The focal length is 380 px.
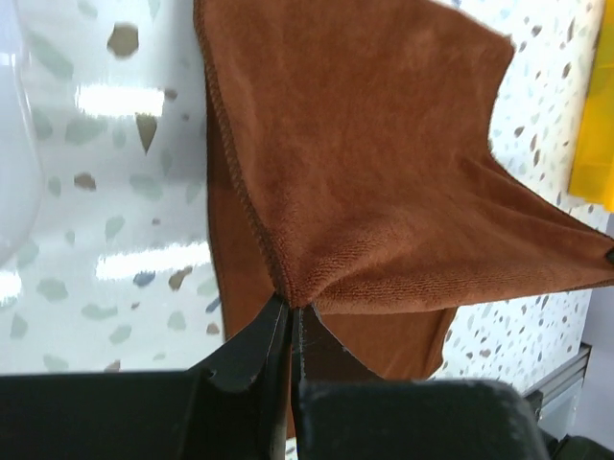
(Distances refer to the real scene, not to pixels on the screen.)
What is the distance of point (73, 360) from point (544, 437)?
0.639 metres

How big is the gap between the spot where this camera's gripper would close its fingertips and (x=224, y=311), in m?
0.139

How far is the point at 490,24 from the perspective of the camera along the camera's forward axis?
0.362 meters

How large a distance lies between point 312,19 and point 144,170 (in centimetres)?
15.0

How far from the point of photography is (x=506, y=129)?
41.8cm

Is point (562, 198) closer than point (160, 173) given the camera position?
No

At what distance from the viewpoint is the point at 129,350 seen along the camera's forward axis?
24.0 centimetres

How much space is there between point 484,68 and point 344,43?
6.71 inches

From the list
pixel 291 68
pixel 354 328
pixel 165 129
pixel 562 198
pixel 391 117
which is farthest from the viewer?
pixel 562 198

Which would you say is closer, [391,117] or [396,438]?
[396,438]

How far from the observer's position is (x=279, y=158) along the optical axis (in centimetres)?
24.4

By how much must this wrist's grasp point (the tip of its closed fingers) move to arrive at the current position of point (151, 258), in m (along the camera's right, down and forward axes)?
(-0.094, -0.009, 0.086)

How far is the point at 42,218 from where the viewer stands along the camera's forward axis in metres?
0.198

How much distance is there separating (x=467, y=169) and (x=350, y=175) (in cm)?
14.2

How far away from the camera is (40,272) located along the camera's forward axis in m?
0.203

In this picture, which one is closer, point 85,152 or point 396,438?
point 396,438

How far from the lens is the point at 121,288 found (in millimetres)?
229

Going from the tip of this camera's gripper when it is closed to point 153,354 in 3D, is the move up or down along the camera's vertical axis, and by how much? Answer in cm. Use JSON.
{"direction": "down", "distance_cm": 5.7}

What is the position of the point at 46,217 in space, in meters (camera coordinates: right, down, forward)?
(-0.143, -0.009, 0.199)

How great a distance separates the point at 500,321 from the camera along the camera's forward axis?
1.695ft

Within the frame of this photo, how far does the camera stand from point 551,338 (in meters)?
0.636

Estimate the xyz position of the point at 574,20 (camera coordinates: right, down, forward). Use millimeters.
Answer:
(313, -255, 444)

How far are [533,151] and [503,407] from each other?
517 mm

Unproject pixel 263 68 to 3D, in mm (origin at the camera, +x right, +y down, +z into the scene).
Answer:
(-32, -107, 241)

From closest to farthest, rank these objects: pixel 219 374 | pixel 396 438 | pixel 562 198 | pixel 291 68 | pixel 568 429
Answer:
1. pixel 396 438
2. pixel 219 374
3. pixel 291 68
4. pixel 562 198
5. pixel 568 429

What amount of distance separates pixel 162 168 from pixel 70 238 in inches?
2.53

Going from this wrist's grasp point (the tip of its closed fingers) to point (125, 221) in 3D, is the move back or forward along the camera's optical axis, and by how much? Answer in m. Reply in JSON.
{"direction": "forward", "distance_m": 0.073}
